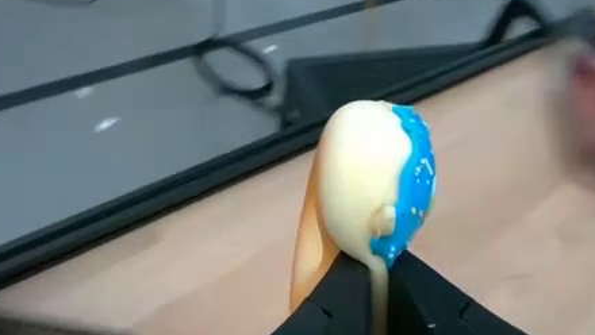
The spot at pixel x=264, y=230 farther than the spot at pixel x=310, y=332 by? 11.1 inches
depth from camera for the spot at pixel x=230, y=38 75.2 inches
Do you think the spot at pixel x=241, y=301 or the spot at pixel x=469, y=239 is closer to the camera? the spot at pixel x=241, y=301
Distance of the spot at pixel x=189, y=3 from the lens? 80.3 inches
